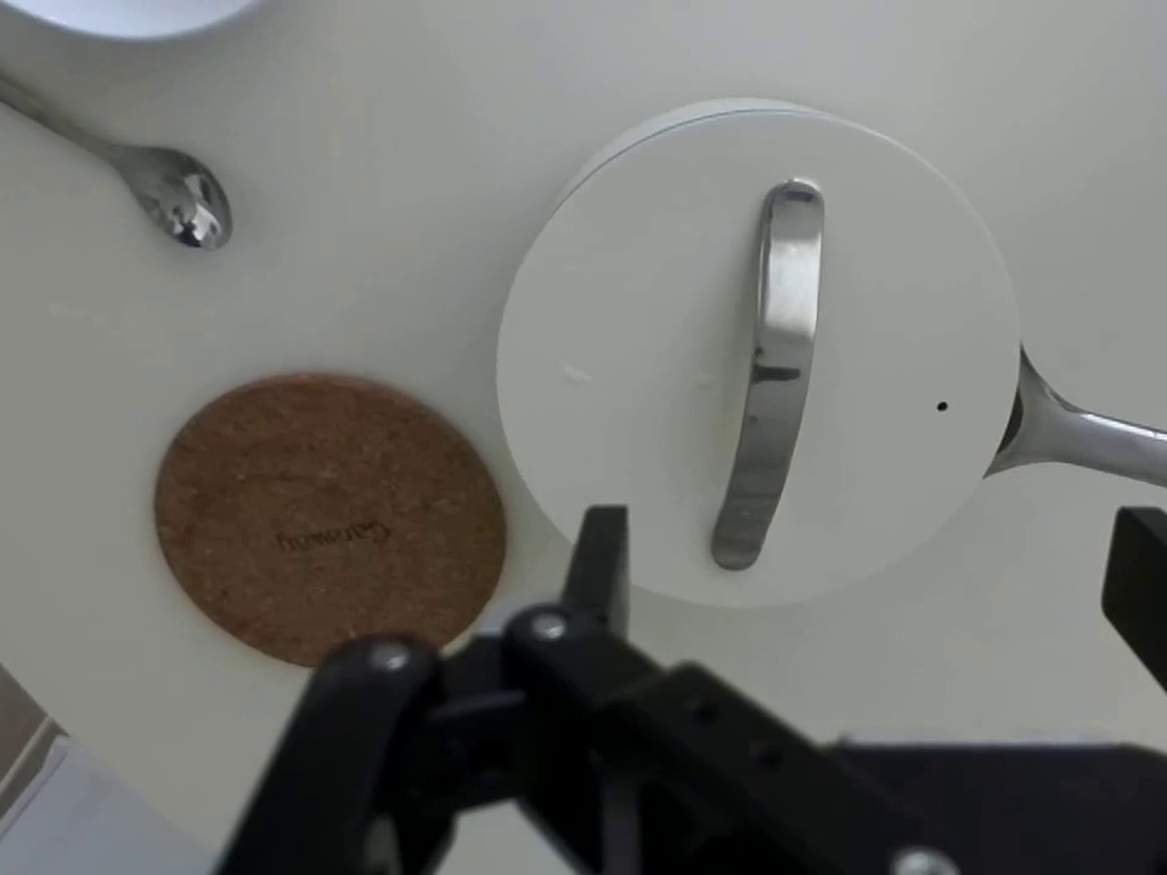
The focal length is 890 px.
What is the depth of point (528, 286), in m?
0.31
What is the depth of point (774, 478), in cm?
31.4
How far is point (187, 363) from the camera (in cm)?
44.7
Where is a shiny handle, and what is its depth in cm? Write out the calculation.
Pixel: (795, 204)
Endpoints: (743, 568), (803, 182)
Span in the image = sqrt((803 - 743)^2 + (568 - 182)^2) = 391 px
Physical span ≈ 14.6 cm
Depth = focal length * physical span / span in the image = 890 * 14.6 / 391 = 33.2 cm
